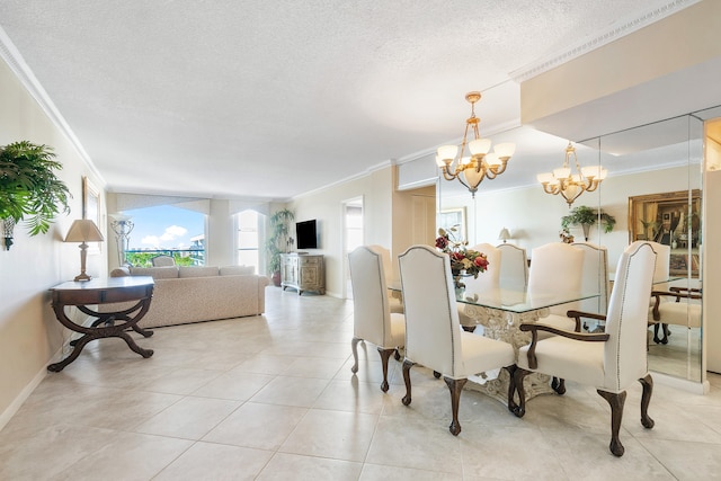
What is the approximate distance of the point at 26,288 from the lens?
2572mm

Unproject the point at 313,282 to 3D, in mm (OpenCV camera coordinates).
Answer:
(-998, 890, 7477)

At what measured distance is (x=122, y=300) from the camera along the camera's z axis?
127 inches

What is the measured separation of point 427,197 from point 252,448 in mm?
4538

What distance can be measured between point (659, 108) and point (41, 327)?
4.98 metres

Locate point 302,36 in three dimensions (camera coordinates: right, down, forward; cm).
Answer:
(-35, -124, 214)

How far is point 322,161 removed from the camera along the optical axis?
5.31 metres

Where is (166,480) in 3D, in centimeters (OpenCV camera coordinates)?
(-90, 111, 162)

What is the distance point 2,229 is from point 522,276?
419cm

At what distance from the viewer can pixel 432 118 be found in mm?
3557

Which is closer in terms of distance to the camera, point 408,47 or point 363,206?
point 408,47

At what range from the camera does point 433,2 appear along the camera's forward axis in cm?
185

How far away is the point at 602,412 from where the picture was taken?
2.22m

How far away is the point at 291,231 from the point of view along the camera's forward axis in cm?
913

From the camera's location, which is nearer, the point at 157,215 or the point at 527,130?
the point at 527,130

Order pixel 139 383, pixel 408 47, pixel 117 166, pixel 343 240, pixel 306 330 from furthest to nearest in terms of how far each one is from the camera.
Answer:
pixel 343 240
pixel 117 166
pixel 306 330
pixel 139 383
pixel 408 47

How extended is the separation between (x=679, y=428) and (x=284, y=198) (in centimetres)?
856

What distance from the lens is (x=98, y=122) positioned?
358cm

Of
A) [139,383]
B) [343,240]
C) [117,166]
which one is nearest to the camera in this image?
[139,383]

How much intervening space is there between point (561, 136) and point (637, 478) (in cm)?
250

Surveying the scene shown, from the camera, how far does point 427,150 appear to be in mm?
4750

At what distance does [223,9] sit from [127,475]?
2395 mm
